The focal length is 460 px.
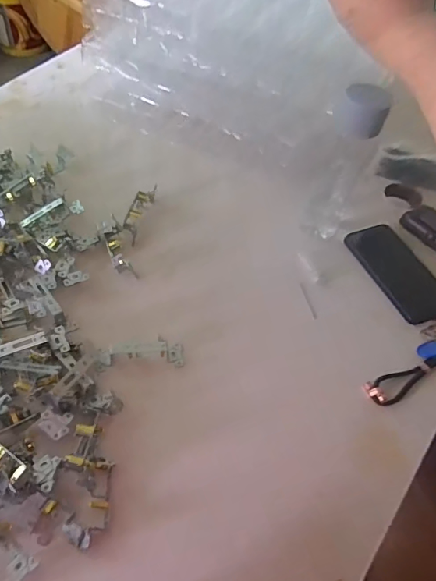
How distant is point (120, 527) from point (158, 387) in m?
0.162

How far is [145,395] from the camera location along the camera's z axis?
1.693 feet

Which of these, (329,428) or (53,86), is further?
(53,86)

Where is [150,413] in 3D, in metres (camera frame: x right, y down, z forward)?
(-0.076, 0.140, 0.501)

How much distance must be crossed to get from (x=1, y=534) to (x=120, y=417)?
0.164 meters

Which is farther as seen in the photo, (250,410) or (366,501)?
(250,410)

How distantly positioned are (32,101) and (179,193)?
36.2cm

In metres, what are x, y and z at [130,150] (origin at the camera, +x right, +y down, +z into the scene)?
(-0.148, -0.231, 0.793)

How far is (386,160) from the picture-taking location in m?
0.858

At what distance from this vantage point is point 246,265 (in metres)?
0.675

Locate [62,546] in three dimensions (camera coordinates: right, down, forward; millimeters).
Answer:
(-147, 244, 399)

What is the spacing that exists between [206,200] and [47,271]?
0.280 metres

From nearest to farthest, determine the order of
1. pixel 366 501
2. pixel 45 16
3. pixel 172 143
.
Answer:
pixel 366 501 < pixel 172 143 < pixel 45 16

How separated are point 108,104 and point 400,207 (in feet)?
1.731

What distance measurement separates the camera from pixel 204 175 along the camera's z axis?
775 mm

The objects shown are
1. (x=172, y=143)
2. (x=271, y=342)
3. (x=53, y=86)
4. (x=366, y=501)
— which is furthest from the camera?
(x=53, y=86)

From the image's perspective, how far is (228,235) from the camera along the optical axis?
0.710m

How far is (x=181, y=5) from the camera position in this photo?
825mm

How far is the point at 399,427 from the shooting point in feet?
1.770

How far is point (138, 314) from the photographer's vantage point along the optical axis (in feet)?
1.934

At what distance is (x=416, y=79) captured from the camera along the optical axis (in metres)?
0.396

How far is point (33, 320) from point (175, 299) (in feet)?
0.607

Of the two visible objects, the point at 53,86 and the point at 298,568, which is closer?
the point at 298,568
